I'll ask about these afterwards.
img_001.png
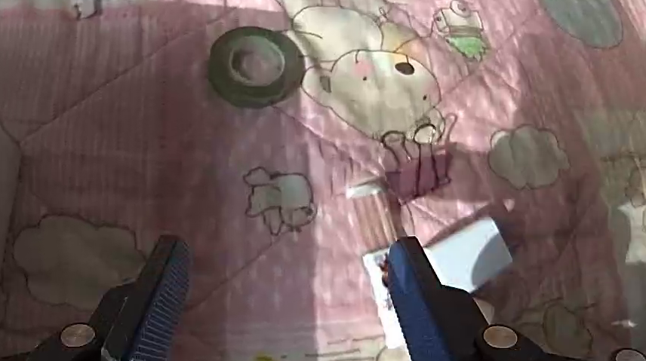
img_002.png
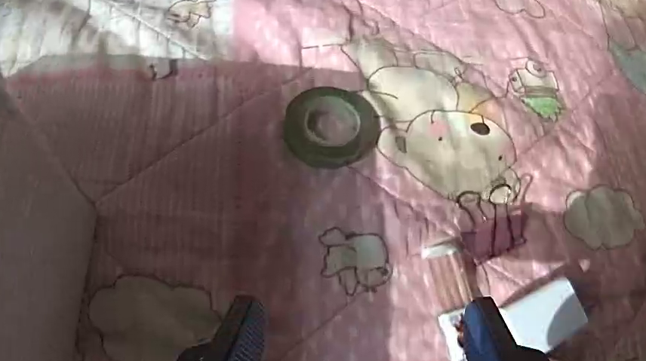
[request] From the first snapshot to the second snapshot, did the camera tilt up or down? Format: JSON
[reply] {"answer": "up"}
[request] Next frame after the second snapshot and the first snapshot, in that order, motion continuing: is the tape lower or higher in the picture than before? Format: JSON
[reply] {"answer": "higher"}
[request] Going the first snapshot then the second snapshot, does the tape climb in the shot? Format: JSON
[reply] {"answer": "no"}
